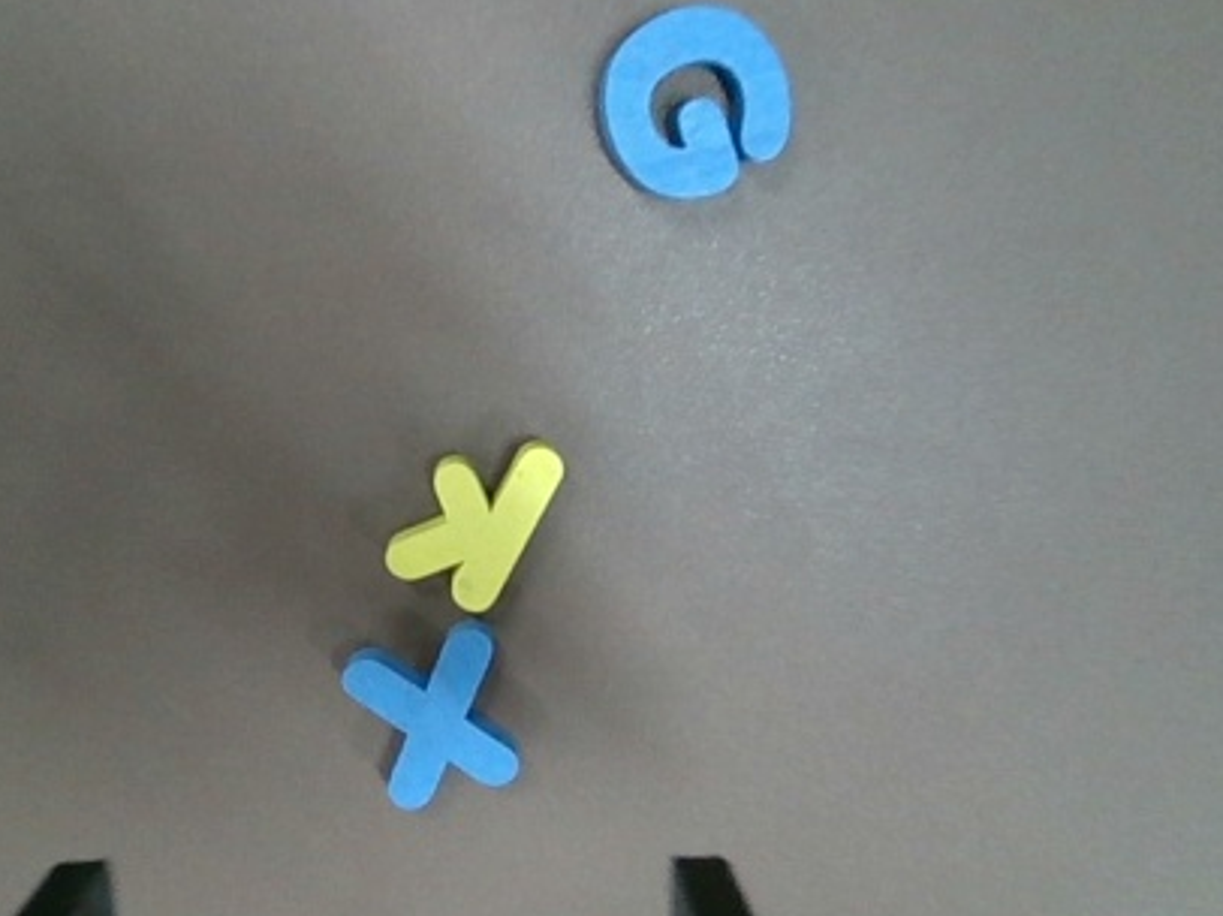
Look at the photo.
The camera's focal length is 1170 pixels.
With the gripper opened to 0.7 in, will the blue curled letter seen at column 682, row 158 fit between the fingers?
nope

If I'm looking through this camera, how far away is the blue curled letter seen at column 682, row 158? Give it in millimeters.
200 mm

